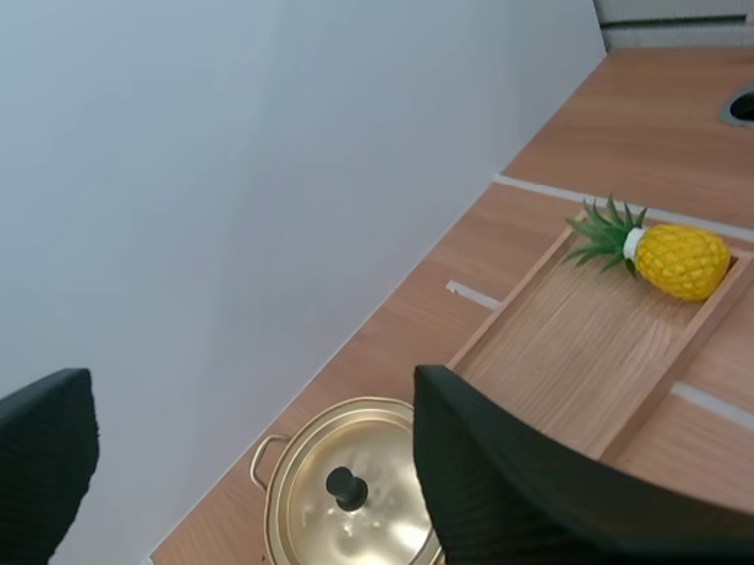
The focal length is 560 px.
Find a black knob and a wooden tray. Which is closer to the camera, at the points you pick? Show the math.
Black knob: at (350, 492), depth ~ 42.6 cm
Wooden tray: at (584, 347), depth ~ 50.0 cm
Compare the depths: 42.6 < 50.0
Closer: black knob
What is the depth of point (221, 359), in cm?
58.3
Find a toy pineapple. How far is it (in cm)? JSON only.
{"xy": [683, 260], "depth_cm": 44.7}
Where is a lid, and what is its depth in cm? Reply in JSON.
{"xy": [350, 535], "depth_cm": 42.5}
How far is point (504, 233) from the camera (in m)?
0.655
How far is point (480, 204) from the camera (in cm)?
71.1
